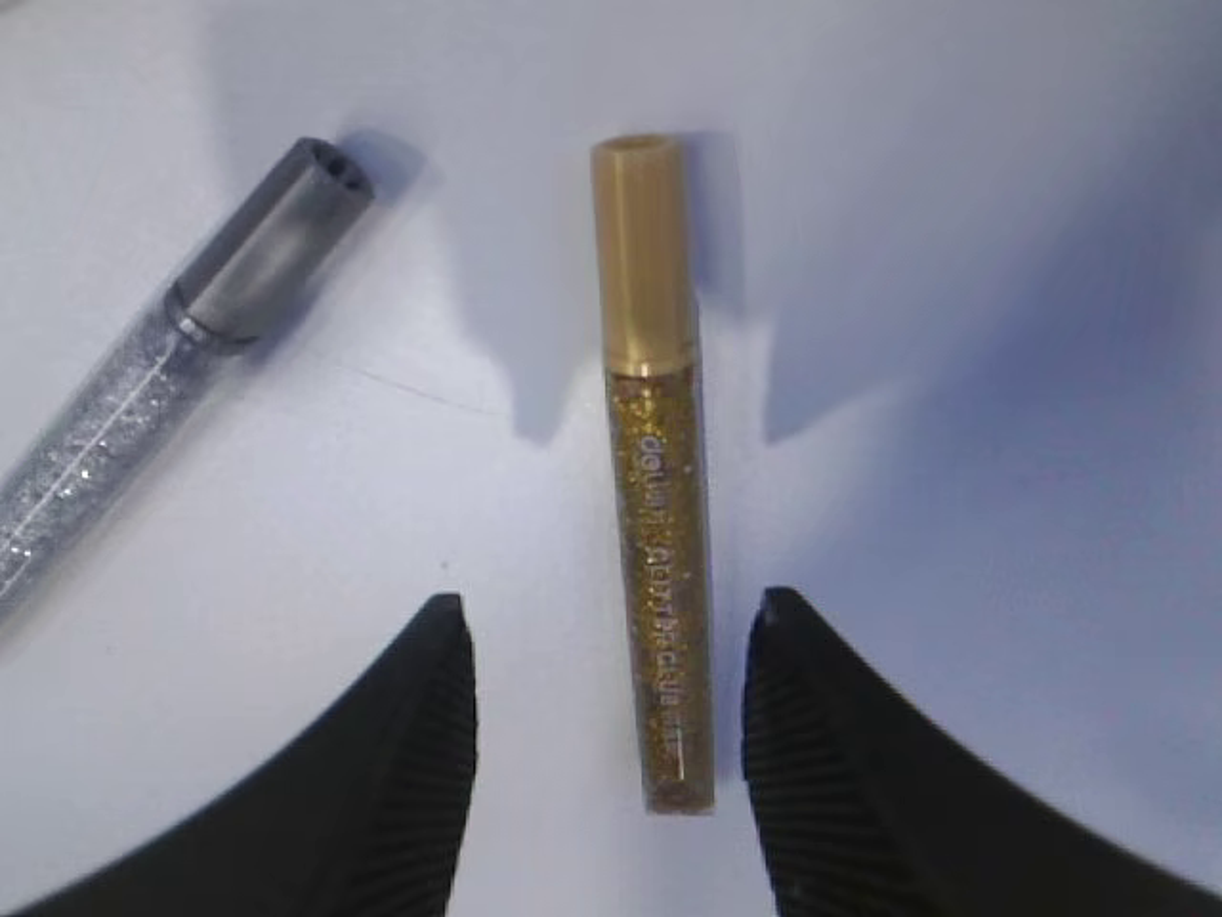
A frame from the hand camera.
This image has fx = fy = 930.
- Give a pixel on a gold glue pen, and its distance along the optical axis in cm.
- <650, 516>, 14.7 centimeters
